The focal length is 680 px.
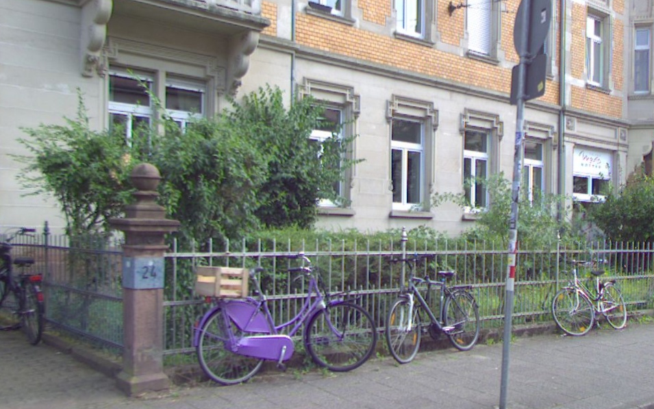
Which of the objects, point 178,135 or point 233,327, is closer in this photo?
point 233,327

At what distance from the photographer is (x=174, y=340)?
20.2 ft

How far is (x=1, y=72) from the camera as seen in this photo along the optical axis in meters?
10.8

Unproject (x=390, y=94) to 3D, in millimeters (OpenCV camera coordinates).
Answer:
(1463, -2401, 15579)

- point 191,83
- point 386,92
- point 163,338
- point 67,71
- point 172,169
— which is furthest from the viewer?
point 386,92

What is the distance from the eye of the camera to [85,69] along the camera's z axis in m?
11.4

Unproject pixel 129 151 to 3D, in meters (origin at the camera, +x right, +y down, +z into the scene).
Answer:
(-2.37, -0.61, 8.44)

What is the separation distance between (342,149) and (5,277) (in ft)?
26.9

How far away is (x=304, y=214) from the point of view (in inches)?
500

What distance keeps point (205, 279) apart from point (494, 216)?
16.4 ft

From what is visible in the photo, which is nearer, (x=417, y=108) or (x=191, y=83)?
(x=191, y=83)

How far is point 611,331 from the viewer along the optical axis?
30.6 ft

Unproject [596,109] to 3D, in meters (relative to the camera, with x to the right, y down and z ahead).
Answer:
(8.19, -2.77, 20.21)

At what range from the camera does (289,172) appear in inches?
461

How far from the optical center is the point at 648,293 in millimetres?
11046

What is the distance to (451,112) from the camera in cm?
1675

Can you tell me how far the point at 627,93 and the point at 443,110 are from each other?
333 inches

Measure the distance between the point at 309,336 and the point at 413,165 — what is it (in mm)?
11348

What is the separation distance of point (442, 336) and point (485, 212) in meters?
2.43

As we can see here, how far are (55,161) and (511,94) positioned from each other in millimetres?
12870

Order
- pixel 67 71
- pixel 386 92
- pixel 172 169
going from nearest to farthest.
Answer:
pixel 172 169 < pixel 67 71 < pixel 386 92

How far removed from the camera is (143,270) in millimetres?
5735

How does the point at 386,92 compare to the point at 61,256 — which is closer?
the point at 61,256
